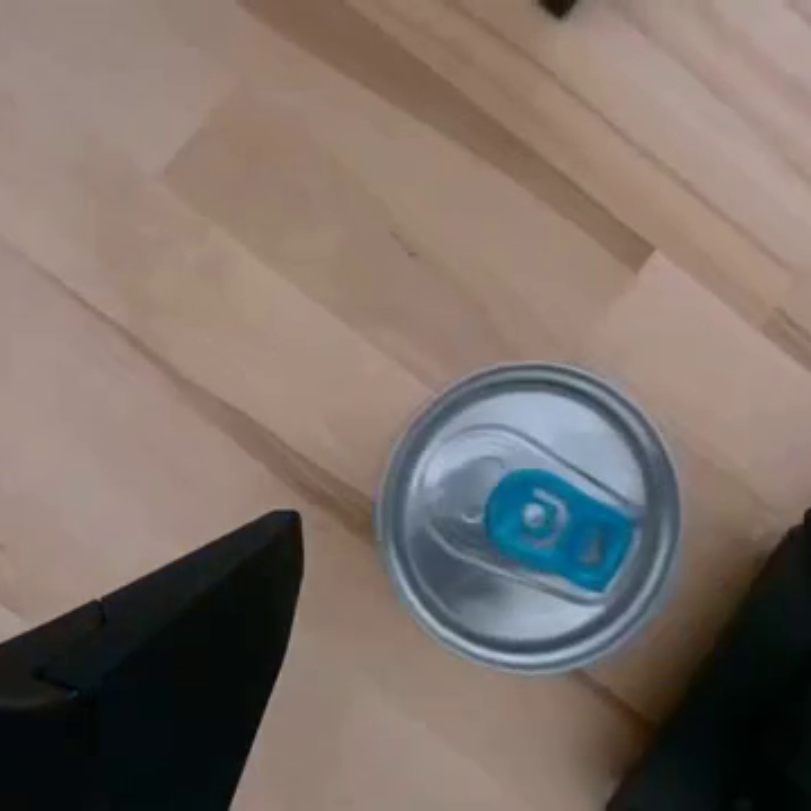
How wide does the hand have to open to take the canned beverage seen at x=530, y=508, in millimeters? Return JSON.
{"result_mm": 106}
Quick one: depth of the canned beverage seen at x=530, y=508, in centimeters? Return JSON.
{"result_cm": 25.6}
